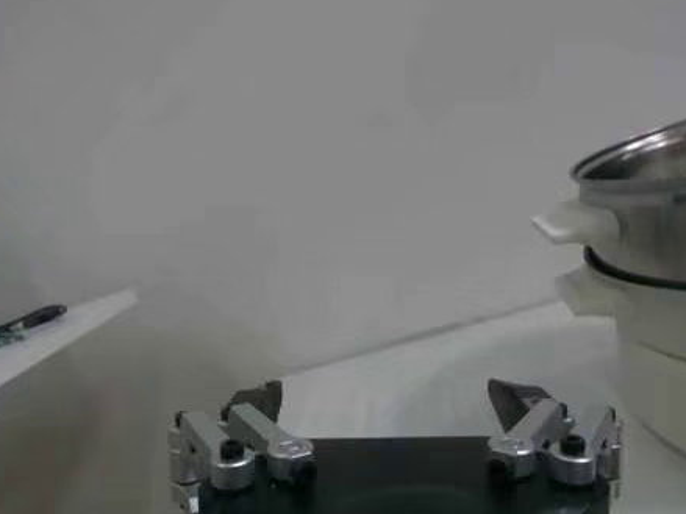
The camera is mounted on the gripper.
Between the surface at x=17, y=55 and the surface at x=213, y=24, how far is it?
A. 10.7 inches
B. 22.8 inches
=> A.
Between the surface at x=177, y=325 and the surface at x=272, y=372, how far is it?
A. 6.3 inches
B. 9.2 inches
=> A.
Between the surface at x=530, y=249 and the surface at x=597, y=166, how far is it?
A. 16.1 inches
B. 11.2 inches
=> B.
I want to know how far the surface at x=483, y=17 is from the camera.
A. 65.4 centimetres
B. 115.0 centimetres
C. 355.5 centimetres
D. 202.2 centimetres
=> A.
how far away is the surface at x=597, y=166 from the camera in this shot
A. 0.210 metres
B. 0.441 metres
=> B.
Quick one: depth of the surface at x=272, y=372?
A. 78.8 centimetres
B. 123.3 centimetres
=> A.
